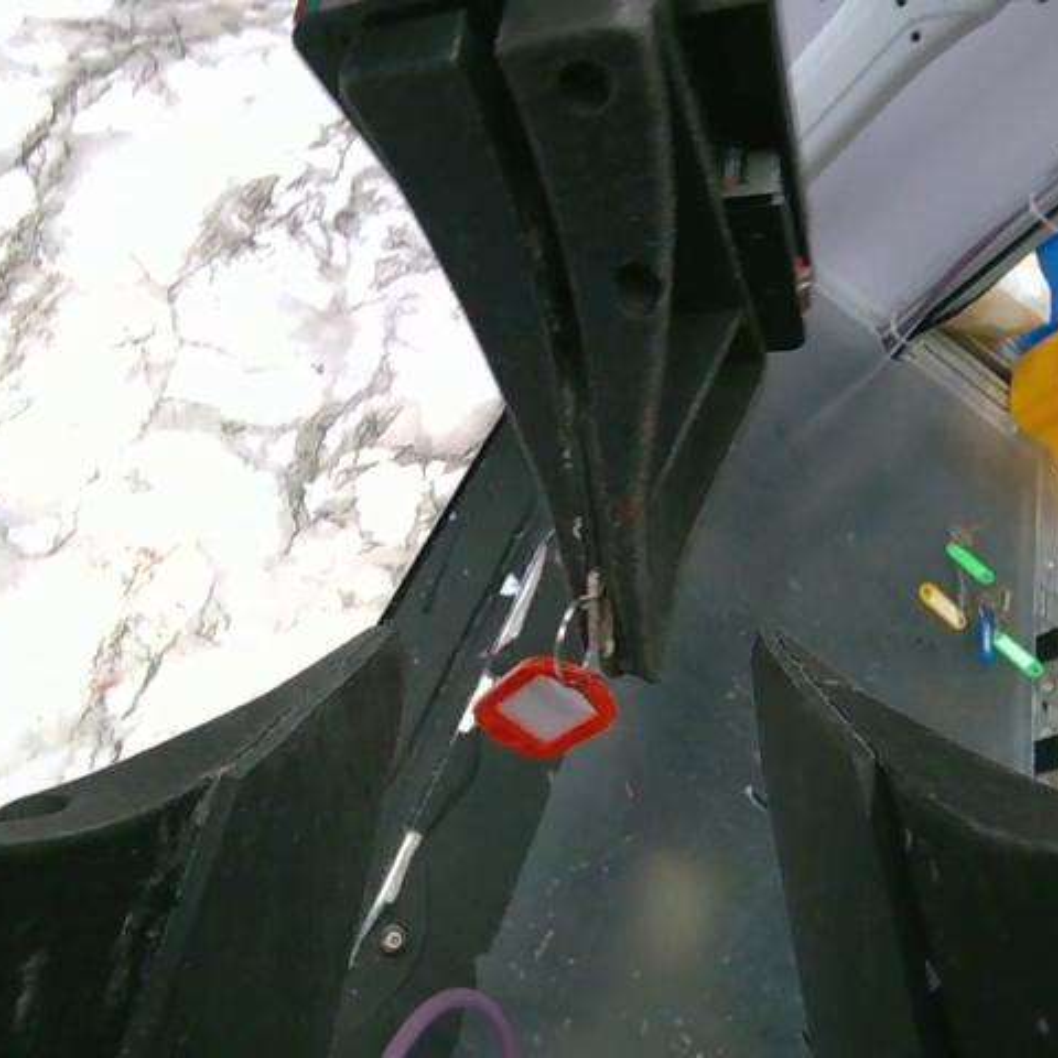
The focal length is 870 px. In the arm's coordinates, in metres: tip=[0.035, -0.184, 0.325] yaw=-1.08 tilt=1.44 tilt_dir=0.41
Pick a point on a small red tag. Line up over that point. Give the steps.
Small red tag: pixel (545, 706)
Going straight down, the gripper lands at: (251, 898)
Error right in the picture ~ 0.011 m
Error up in the picture ~ 0.002 m
Picture right, in the arm's axes = (cos(yaw), sin(yaw)) = (cos(-1.08), sin(-1.08)) = (0.471, -0.882)
Picture up, in the arm's axes = (-sin(yaw), cos(yaw)) = (0.882, 0.471)
Move = error right * picture right + error up * picture up = 0.011 * (0.471, -0.882) + 0.002 * (0.882, 0.471) = (0.007, -0.009) m
Goal = tip + move = (0.035, -0.184) + (0.007, -0.009) = (0.042, -0.193) m
Length of the move = sqrt(0.007**2 + (-0.009)**2) = 0.011 m
Lined up before moving (within 0.02 m)? 0.011 < 0.02, so yes
